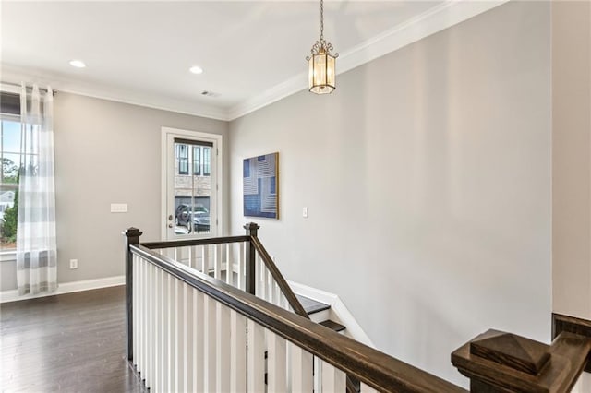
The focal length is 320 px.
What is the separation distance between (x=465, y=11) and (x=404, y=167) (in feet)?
4.20

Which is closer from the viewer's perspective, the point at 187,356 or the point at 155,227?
the point at 187,356

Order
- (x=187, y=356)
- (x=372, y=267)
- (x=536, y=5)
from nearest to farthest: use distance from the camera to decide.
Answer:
1. (x=187, y=356)
2. (x=536, y=5)
3. (x=372, y=267)

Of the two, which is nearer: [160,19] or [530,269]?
[530,269]

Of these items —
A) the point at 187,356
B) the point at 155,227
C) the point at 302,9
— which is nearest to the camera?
the point at 187,356

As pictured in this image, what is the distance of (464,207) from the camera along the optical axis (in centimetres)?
248

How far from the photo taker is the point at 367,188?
323cm

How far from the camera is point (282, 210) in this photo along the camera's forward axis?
4.41 metres

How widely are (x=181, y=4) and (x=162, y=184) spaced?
9.71ft

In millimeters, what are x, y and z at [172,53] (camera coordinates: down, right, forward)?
(-1526, -1319, 3432)

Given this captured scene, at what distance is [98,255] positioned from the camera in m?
4.39

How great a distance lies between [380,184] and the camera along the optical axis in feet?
10.1

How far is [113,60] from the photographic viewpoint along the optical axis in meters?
3.60

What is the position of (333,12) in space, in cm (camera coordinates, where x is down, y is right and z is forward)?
(-152, 32, 265)

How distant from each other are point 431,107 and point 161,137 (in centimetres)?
391

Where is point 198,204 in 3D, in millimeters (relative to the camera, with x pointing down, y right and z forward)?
(129, -1606, 5289)

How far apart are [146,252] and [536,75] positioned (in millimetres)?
2802

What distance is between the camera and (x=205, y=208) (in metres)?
5.39

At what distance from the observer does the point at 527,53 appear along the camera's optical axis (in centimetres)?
215

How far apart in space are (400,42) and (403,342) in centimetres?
270

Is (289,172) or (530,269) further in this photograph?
(289,172)

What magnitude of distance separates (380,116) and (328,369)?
269 centimetres

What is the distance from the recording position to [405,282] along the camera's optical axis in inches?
113
